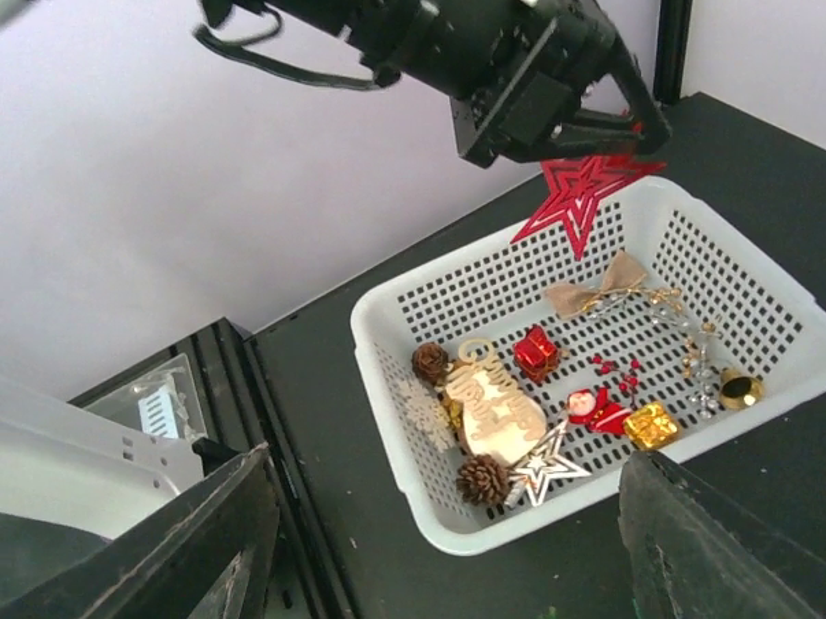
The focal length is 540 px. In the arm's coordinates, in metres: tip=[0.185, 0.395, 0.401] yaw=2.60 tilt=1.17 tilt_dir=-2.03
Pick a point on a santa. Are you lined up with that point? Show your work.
Santa: pixel (604, 417)
Spot straight below the gripper: below the image
Offset right in the image ≈ 0.071 m
Offset up in the image ≈ 0.193 m
Image right, in the arm's axes = (cos(yaw), sin(yaw)) = (cos(2.60), sin(2.60)) = (-0.857, 0.516)
Image up, in the arm's axes = (-sin(yaw), cos(yaw)) = (-0.516, -0.857)
Move = offset right · image right + offset up · image up = 0.071 · (-0.857, 0.516) + 0.193 · (-0.516, -0.857) = (-0.160, -0.129) m
Goal = tip + move = (0.185, 0.395) + (-0.160, -0.129) = (0.025, 0.266) m
Distance to move = √((-0.160)² + (-0.129)²) = 0.206 m
Lined up (within 0.02 m)? 0.206 ≥ 0.02, so no
